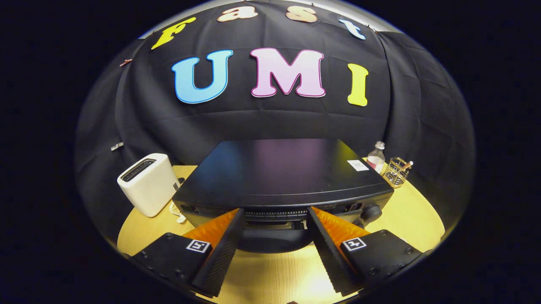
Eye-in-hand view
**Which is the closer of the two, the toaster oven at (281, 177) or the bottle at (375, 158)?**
the toaster oven

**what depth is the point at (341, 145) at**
approx. 303 millimetres

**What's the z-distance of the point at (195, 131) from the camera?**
approx. 600 millimetres

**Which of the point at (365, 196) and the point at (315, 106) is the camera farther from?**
the point at (315, 106)

